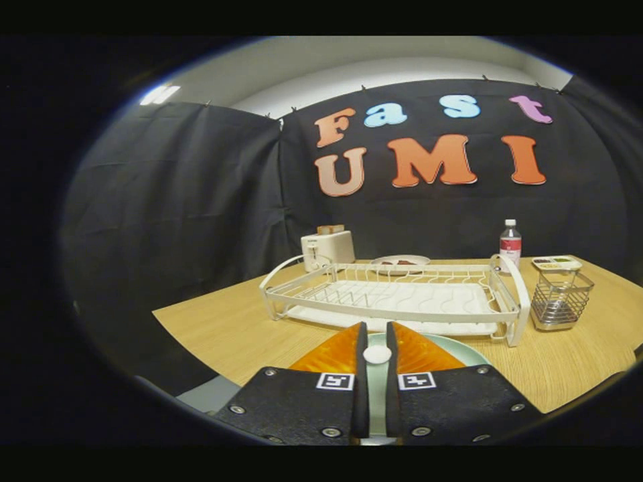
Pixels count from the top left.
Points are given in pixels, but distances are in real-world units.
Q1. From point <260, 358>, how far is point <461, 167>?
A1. 90.6 cm

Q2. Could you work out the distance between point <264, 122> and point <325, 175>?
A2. 64.1 cm

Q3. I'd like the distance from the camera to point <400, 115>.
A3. 79.8 cm

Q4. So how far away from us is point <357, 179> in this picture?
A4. 95.0 cm

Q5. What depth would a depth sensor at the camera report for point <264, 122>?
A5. 117.0 cm

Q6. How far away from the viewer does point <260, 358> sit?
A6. 27.6 cm

